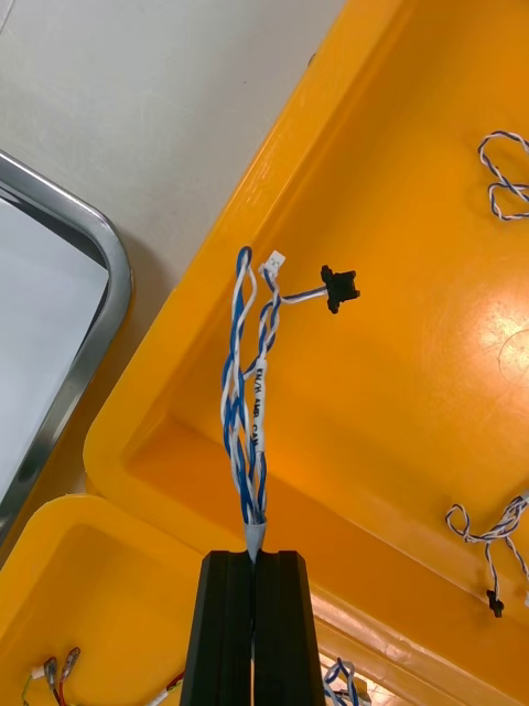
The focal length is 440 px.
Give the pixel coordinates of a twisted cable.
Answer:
(251, 387)

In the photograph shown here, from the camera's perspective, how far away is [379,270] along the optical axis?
0.225 meters

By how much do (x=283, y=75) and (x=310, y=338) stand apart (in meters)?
0.130

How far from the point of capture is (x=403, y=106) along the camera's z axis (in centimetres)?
20.9

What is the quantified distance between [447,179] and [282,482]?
0.184 meters

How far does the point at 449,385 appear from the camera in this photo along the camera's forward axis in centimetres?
23.6

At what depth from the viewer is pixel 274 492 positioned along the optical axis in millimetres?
240

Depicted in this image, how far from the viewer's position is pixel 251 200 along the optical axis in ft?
0.522

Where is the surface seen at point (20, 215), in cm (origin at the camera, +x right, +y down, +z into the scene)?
(-12.1, -7.1, 22.3)

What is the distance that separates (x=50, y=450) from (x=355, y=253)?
0.186 m

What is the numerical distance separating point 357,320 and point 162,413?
11.7cm

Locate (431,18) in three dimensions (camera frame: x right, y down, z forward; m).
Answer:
(0.083, -0.156, 0.201)

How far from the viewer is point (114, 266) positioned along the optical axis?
0.200 metres

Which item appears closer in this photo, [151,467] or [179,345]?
[179,345]

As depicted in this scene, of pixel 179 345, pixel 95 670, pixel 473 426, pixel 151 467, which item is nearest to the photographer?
pixel 179 345

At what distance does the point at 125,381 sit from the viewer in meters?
0.175

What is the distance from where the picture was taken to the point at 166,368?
0.569 feet

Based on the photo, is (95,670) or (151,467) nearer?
(151,467)
